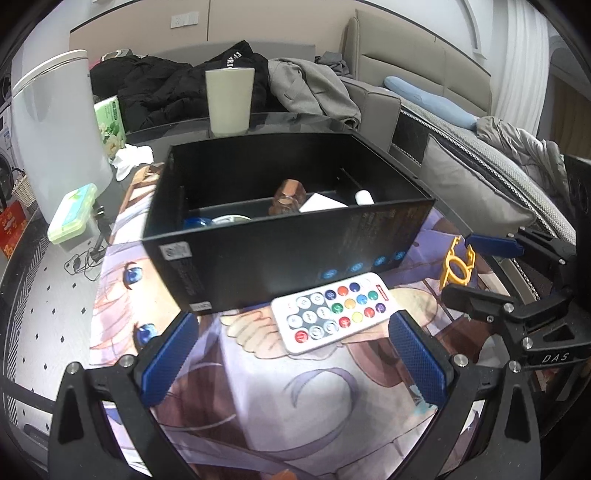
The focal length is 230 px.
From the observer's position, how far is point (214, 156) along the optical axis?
0.178 meters

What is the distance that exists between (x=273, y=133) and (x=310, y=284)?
0.433ft

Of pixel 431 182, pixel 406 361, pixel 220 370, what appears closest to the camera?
pixel 406 361

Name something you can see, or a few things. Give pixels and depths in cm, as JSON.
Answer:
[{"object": "brown bottle", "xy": [290, 198], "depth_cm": 19.4}, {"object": "printed mat", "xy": [332, 406], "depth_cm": 10.5}]

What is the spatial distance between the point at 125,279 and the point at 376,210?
19.2cm

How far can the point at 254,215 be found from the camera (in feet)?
0.692

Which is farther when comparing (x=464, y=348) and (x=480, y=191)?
(x=480, y=191)

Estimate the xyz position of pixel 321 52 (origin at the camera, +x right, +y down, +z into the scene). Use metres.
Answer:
(0.171, -1.227, 1.051)

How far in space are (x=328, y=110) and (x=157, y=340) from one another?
0.914 m

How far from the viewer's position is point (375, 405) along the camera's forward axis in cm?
10.6

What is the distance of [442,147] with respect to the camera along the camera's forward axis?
0.608m

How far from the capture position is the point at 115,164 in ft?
0.859

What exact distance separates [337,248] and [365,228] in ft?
0.067

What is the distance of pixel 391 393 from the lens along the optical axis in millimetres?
110

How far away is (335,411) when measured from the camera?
0.103 meters

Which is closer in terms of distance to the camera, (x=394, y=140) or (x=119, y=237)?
(x=119, y=237)

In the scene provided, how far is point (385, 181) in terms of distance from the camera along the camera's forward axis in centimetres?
17.4

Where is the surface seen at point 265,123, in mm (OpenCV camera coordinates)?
(-65, -269, 447)
